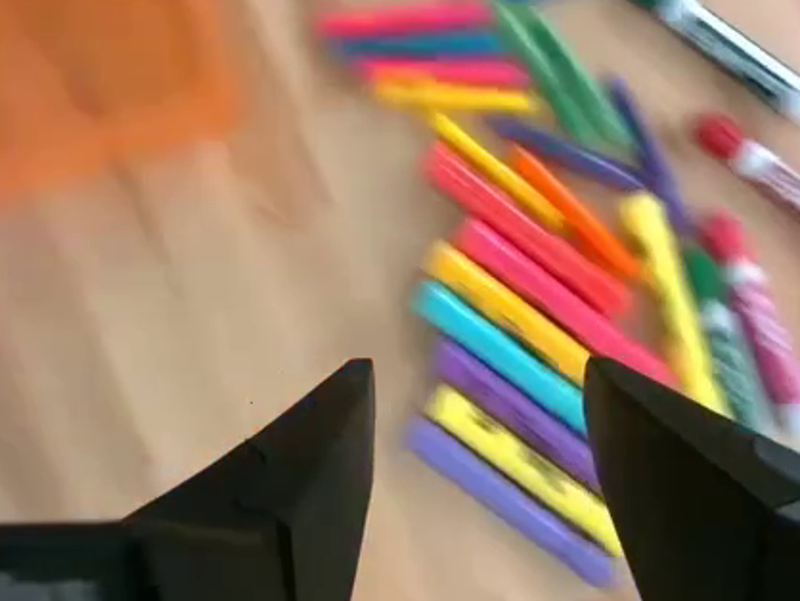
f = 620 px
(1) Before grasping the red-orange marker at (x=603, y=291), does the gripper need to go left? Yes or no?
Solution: No.
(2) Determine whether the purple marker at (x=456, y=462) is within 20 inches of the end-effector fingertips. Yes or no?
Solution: Yes.
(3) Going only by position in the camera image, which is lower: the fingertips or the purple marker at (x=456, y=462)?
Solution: In the camera image, the purple marker at (x=456, y=462) appears lower than the fingertips.
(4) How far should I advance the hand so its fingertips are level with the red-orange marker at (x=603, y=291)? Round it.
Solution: Close to 19 centimetres.
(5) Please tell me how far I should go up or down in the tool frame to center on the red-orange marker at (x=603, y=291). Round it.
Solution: The up/down move of the end effector in its own frame that lines it up with the red-orange marker at (x=603, y=291) is 5 centimetres down.
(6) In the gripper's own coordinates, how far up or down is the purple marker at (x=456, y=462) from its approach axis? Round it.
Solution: The TCP, moving up or down in the gripper's frame to center on the purple marker at (x=456, y=462), needs to go 13 centimetres down.
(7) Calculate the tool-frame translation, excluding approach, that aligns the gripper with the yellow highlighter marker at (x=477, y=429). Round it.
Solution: It's 1 centimetre to the right and 11 centimetres down.
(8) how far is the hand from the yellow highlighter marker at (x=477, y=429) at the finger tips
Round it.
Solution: roughly 19 centimetres
